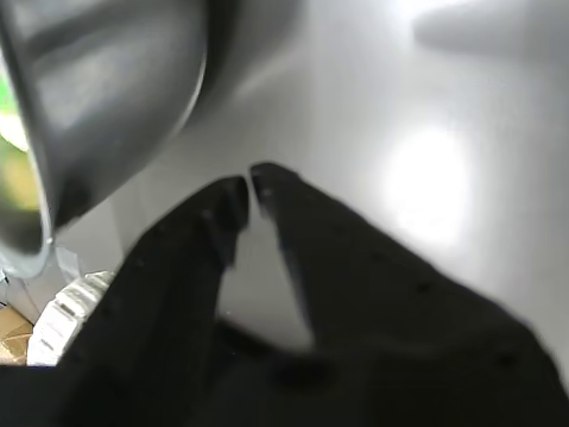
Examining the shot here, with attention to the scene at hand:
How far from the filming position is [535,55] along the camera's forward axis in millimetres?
139

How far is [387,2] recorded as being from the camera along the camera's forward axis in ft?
0.52

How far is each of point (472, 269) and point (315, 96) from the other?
0.309ft

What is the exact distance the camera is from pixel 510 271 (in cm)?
18.9

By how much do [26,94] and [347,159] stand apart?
5.05 inches

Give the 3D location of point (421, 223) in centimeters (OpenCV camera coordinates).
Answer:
(5.5, 0.4, 20.2)

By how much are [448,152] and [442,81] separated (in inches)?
1.08

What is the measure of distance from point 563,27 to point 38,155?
0.517ft

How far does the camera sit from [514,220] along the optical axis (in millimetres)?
176

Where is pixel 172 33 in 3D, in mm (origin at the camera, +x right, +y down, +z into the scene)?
(-38, -62, 165)

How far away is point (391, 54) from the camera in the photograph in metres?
0.17

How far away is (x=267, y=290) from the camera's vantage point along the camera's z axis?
0.29 metres

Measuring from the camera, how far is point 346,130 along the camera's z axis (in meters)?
0.20

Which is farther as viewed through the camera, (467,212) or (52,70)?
(467,212)

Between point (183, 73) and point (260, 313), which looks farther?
point (260, 313)

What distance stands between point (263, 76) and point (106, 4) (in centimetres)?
8.4

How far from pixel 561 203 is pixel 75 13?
16.9 cm

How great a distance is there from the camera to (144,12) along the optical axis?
148mm

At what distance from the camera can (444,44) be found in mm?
156

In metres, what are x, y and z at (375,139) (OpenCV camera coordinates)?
(0.035, -0.028, 0.193)

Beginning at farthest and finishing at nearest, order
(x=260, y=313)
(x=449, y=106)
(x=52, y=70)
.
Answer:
(x=260, y=313)
(x=449, y=106)
(x=52, y=70)

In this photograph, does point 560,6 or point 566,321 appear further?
point 566,321

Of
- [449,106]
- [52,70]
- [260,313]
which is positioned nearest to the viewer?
[52,70]
